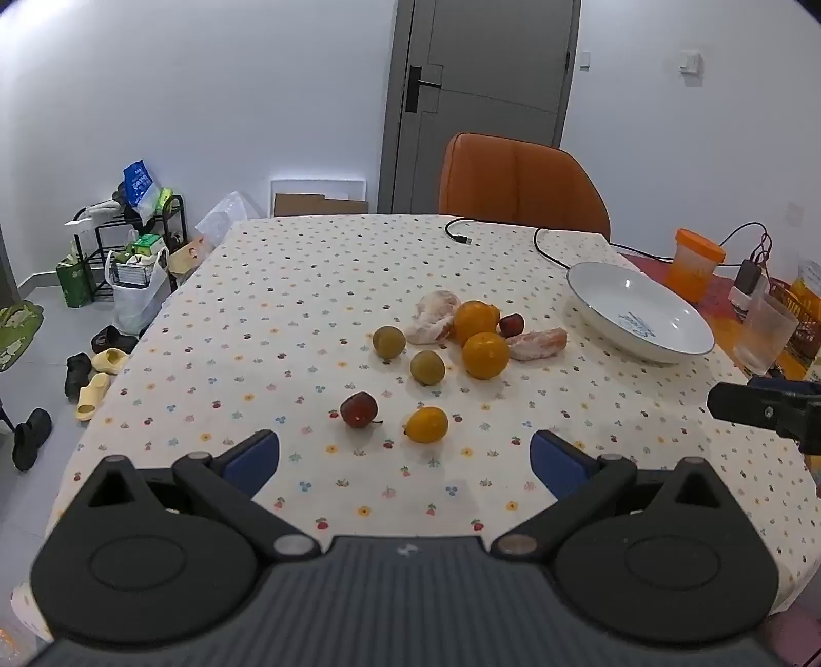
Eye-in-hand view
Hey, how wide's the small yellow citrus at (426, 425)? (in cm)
I'd put it at 2.9 centimeters.
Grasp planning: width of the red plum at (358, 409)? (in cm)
I'd estimate 2.5 centimeters.
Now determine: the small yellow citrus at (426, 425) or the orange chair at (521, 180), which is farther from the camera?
It's the orange chair.
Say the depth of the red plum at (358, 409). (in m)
Close to 0.248 meters.
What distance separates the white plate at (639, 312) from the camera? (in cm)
The camera is 44.6 centimeters from the white plate at (639, 312).
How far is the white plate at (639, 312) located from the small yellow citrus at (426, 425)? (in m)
Estimated: 0.373 meters.
